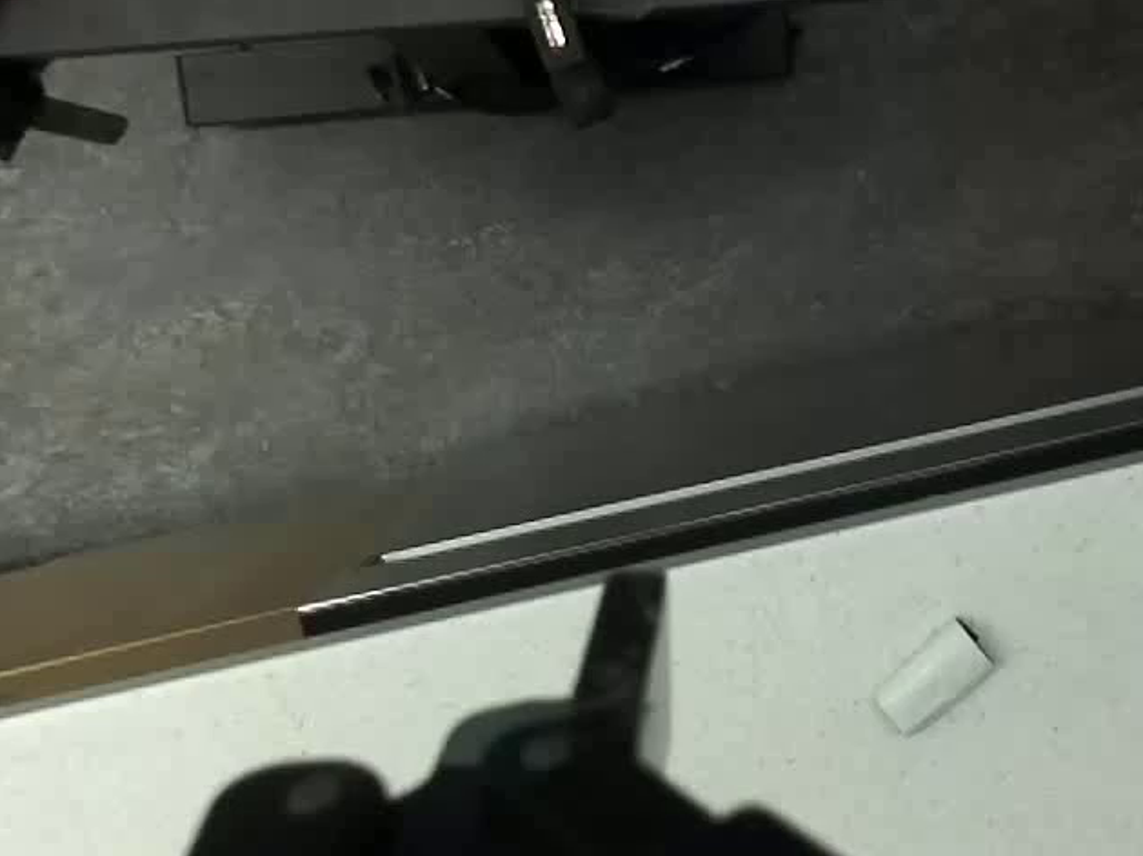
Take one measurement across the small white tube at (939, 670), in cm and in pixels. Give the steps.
True span: about 5.3 cm
Endpoints: (887, 715), (976, 640)
Span in pixels = sqrt((976 - 887)^2 + (715 - 640)^2) = 116 px
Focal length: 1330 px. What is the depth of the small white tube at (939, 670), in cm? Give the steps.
Depth = focal length * true span / span in pixels = 1330 * 5.3 / 116 = 60.8 cm
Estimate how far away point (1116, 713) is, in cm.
62.2
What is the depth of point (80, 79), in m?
1.49
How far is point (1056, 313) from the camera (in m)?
1.55
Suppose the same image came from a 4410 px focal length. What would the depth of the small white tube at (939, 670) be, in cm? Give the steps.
Depth = focal length * true span / span in pixels = 4410 * 5.3 / 116 = 201.5 cm
